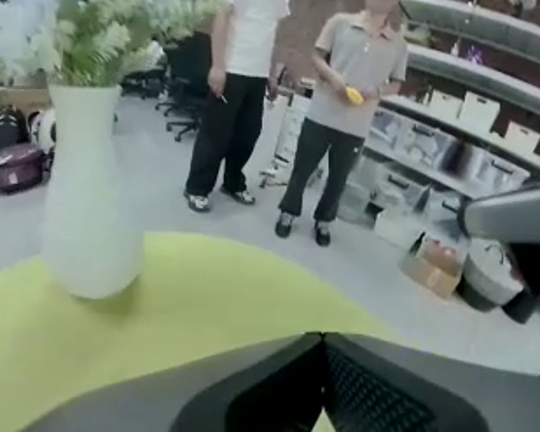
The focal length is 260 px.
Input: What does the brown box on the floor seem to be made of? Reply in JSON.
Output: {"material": "cardboard"}
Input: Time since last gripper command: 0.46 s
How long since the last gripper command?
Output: 0.46 s
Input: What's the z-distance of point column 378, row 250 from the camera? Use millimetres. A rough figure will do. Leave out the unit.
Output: 1376
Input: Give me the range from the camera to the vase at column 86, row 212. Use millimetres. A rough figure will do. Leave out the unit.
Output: 164
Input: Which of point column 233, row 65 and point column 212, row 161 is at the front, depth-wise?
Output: point column 233, row 65
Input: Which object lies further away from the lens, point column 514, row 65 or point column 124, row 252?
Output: point column 514, row 65
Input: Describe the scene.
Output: A white vase of flowers stands on a yellow-green surface, with part of a gripper in the foreground. Two people in dark trousers stand beyond it on a grey floor. Shelves with boxes and bins line the right side, and office chairs are in the background.
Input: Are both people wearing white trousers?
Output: No, both people are wearing dark trousers.
